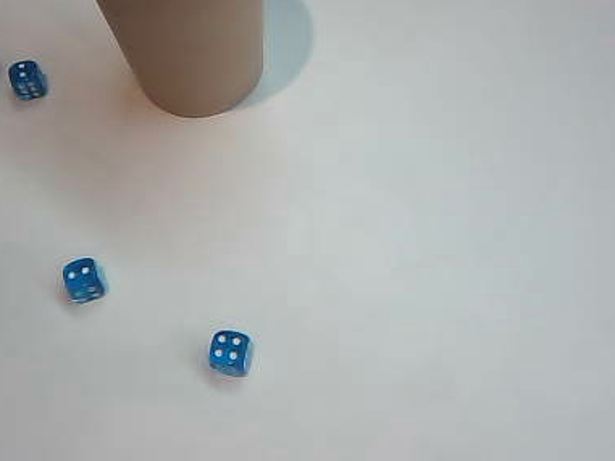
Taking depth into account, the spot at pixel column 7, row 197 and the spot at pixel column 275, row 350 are 4.8 inches apart.
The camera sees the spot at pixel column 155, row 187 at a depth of 10.9 inches.
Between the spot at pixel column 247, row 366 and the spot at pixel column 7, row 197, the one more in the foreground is the spot at pixel column 247, row 366.
